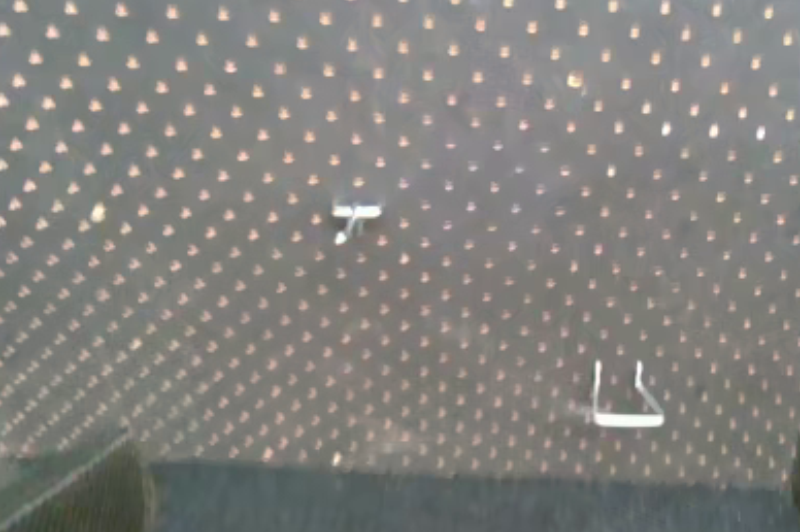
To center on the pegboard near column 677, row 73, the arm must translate right.
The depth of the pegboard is 13 inches.
